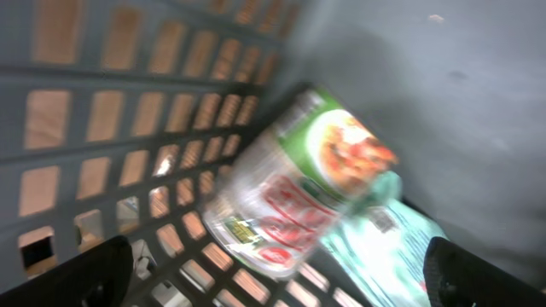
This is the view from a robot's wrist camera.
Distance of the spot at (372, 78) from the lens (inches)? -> 8.1 inches
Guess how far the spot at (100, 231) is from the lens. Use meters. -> 0.158 meters
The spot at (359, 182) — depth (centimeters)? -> 16.6 centimeters
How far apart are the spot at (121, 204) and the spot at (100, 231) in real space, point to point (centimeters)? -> 1.9 centimeters
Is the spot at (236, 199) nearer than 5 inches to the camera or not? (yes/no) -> no
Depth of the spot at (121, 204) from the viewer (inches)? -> 6.6 inches
